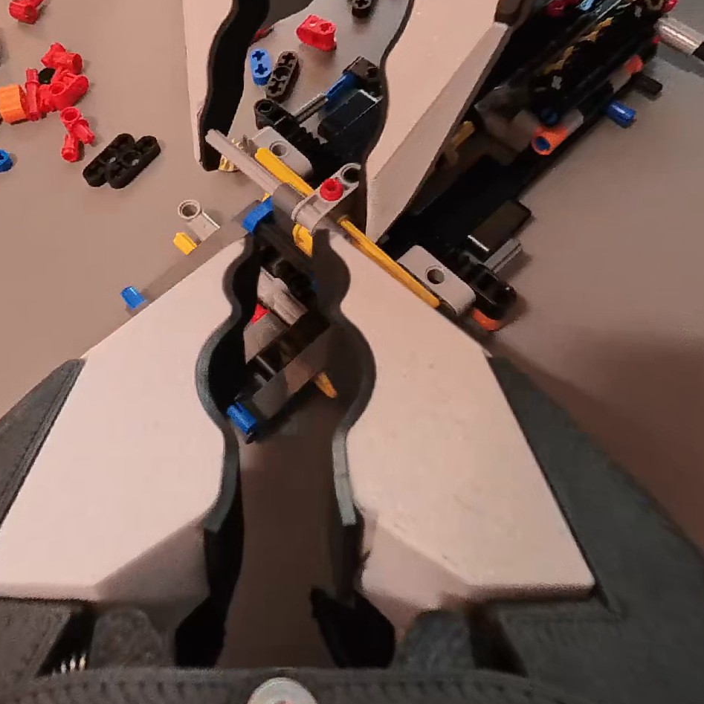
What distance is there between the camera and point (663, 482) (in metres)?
0.169

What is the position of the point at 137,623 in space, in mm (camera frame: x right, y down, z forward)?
(-22, 27, 59)

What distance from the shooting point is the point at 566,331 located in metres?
0.184

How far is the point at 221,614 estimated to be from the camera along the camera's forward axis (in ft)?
0.502

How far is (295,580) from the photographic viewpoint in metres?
0.157

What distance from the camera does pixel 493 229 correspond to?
18.7 centimetres

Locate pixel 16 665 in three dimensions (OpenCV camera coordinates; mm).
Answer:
(-32, 29, 56)

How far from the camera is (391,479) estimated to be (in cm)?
7.7

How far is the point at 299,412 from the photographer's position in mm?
172

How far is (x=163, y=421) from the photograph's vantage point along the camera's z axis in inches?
3.22

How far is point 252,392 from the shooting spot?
16.4 centimetres

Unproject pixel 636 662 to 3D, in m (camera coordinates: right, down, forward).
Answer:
(0.026, 0.029, 0.063)
